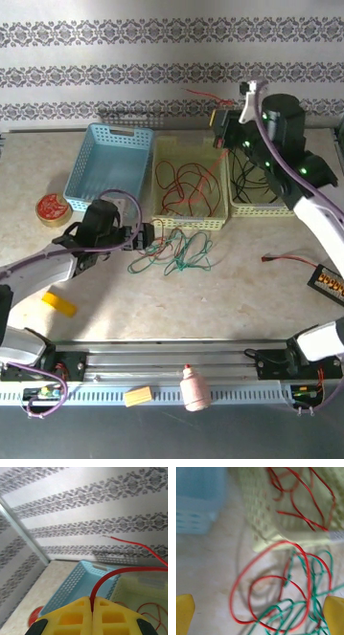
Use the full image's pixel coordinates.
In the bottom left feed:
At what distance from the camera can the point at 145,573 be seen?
21.56 inches

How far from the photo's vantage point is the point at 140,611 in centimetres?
45.0

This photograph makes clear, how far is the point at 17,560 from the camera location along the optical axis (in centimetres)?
79.2

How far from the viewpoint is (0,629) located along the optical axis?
65.1 cm

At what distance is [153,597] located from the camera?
0.46 metres

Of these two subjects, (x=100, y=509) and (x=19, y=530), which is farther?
(x=19, y=530)

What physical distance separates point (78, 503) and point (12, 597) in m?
0.62

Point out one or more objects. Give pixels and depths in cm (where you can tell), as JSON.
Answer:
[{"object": "red cable", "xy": [135, 569]}, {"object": "yellow basket", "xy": [153, 584], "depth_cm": 42.2}]

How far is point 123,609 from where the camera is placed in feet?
0.23

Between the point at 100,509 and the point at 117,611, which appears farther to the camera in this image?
the point at 100,509

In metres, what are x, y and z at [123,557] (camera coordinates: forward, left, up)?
(0.616, -0.180, -0.028)

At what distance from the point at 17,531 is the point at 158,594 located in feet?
2.47

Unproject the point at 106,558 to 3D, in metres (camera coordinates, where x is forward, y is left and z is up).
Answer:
(0.679, -0.111, -0.037)

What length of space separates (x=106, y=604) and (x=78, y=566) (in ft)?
1.82

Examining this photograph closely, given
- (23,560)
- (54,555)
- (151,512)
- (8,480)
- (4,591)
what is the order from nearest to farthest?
1. (151,512)
2. (8,480)
3. (4,591)
4. (23,560)
5. (54,555)

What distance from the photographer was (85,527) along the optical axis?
0.59m

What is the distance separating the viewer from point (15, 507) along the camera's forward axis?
2.310 feet

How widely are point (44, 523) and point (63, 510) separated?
0.16 m
